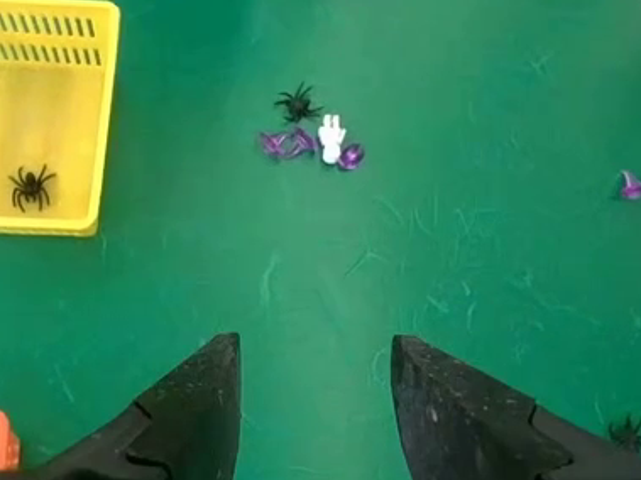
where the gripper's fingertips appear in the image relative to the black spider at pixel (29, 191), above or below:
below
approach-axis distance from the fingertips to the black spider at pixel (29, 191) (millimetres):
256
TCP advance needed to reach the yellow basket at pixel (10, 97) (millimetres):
295
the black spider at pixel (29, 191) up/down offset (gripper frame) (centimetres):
down 2.3
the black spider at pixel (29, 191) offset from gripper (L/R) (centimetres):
left 16.8
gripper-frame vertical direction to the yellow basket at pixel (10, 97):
up
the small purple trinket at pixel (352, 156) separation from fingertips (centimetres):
30.0
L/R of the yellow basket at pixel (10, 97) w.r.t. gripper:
left
